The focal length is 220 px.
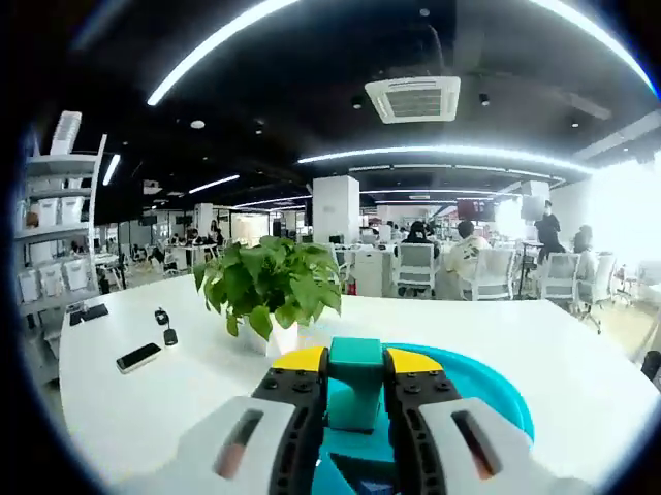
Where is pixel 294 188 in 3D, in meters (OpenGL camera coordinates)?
(-1.398, 1.678, -5.372)

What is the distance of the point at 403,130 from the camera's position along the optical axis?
2.913 meters

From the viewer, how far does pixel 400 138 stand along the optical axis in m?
3.205

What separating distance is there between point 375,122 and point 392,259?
6.490ft

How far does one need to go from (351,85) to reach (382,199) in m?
3.858

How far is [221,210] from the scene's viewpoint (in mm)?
5132

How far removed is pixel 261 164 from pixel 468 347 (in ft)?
15.100

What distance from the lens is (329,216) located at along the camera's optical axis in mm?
4863

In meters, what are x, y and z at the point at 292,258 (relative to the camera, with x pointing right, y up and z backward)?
(-0.126, -0.013, -0.480)

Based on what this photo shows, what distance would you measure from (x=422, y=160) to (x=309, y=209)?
2.881m

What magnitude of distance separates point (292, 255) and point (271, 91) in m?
2.411

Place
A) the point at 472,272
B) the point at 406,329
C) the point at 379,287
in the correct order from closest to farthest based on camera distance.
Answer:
the point at 406,329 → the point at 472,272 → the point at 379,287

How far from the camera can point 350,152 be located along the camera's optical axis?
3609 mm

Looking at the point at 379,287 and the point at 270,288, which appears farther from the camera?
the point at 379,287

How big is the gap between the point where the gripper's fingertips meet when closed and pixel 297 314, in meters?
0.348

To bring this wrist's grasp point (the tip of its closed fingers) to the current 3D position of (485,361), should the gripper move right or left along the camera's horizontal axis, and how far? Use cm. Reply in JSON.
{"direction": "right", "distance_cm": 32.4}

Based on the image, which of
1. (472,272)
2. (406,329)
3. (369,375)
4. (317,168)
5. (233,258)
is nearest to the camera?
(369,375)

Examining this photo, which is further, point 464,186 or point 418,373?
point 464,186

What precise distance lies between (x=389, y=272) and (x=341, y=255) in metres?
0.828

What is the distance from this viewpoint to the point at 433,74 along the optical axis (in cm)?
140.7

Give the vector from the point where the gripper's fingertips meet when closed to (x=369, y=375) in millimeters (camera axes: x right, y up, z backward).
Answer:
(0, -10, 27)

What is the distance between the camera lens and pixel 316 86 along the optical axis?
1.856 m

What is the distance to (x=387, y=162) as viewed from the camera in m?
4.504

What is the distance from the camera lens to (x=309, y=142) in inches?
130.19

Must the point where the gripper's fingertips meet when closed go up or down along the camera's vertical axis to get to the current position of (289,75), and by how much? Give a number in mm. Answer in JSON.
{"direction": "up", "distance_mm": 1892}

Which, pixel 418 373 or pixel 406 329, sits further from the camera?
pixel 406 329

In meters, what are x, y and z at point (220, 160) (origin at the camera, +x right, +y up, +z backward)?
(-2.530, 1.824, -3.468)
